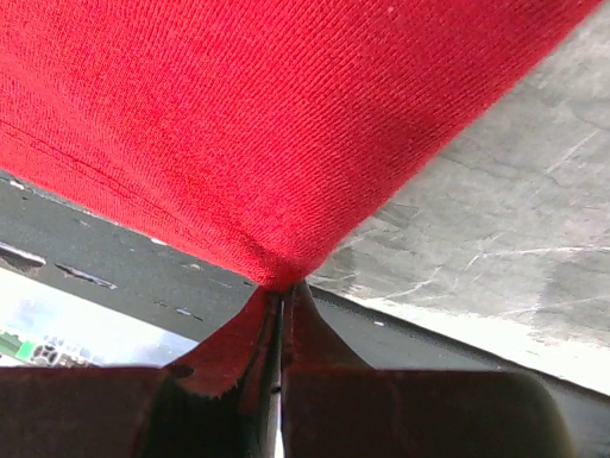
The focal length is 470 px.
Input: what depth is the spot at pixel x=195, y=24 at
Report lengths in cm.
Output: About 7 cm.
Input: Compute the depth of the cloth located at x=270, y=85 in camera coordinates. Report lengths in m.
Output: About 0.07 m.
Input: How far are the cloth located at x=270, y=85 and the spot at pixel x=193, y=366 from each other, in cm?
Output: About 5 cm.
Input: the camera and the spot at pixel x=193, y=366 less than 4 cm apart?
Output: No.
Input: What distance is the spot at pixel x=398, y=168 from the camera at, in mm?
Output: About 82 mm.
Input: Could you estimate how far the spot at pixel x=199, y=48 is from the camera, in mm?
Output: About 72 mm.
